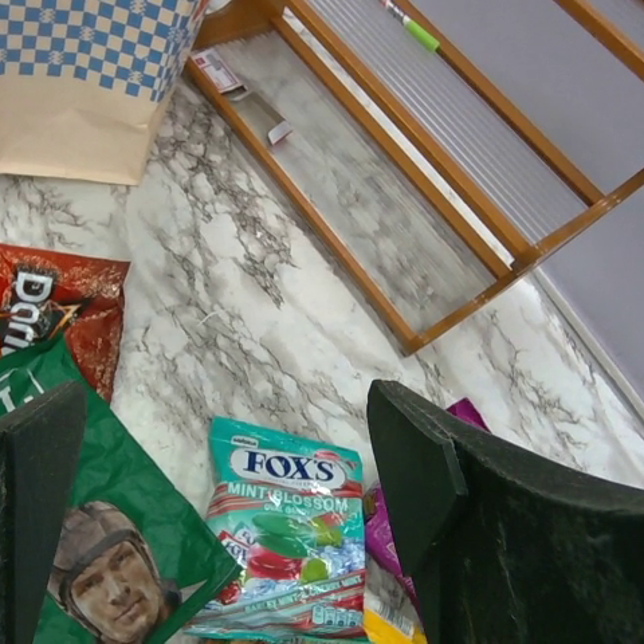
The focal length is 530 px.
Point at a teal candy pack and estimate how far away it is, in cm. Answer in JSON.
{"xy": [285, 509], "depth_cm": 41.5}
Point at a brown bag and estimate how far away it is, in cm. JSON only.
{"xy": [70, 79], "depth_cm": 45.7}
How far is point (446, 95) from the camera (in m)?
0.527
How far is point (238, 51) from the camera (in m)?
0.707
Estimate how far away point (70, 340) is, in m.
0.452
